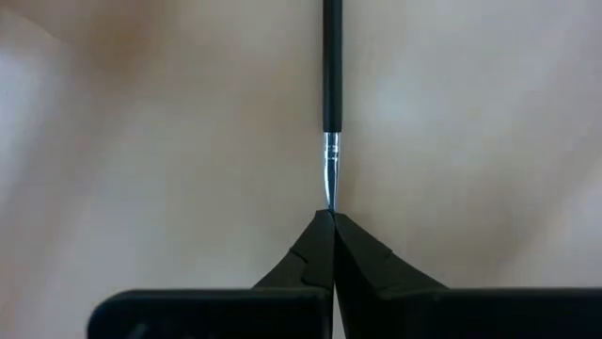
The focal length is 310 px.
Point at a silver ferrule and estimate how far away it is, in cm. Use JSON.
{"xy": [331, 137], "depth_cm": 9.8}
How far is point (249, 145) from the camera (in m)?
0.10
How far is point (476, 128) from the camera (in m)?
0.10
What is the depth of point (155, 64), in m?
0.09
